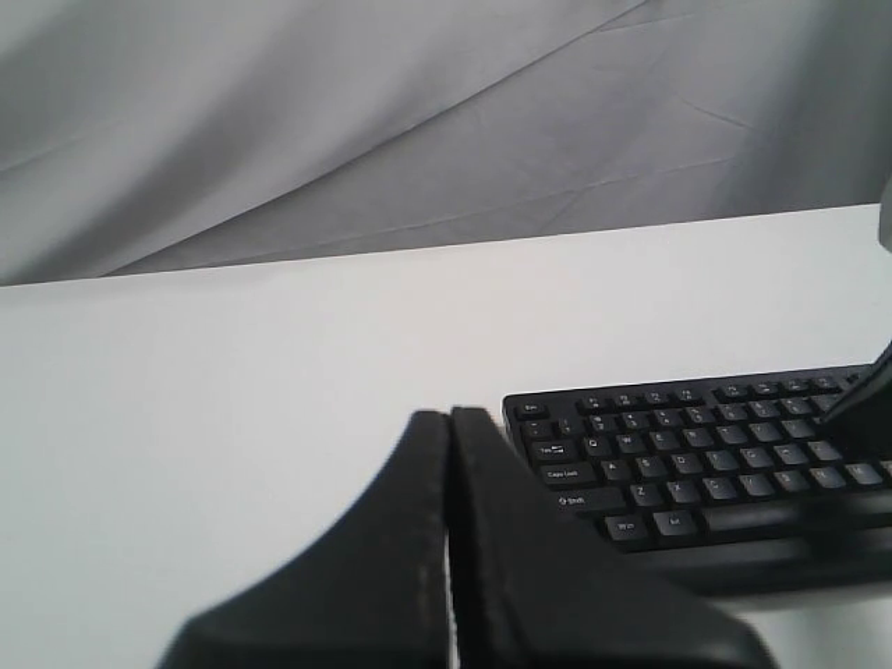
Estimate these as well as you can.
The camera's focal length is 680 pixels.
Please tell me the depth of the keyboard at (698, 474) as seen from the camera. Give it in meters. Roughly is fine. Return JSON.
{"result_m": 0.35}
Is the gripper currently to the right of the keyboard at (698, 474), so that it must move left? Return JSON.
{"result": false}
